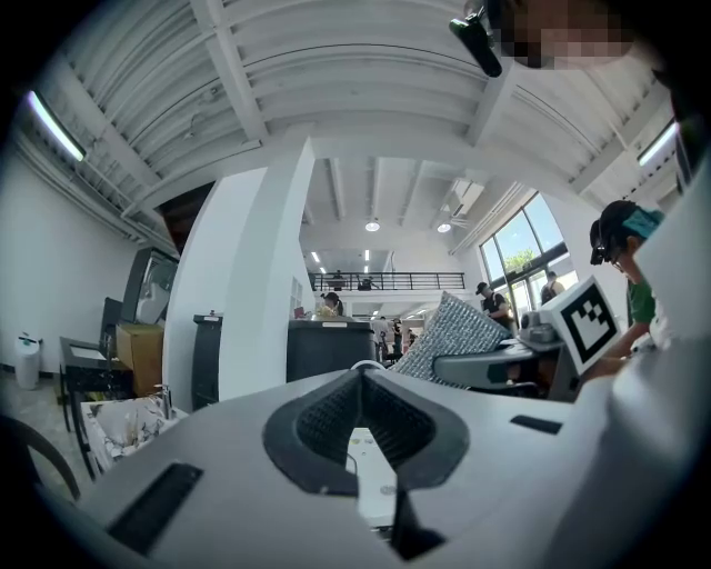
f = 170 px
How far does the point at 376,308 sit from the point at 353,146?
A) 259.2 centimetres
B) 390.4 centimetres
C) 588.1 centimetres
C
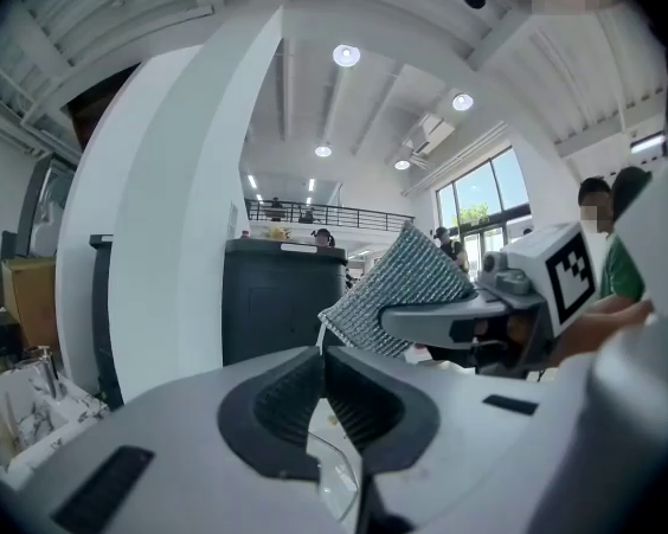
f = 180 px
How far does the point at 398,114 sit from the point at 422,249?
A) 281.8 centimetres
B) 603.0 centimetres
B
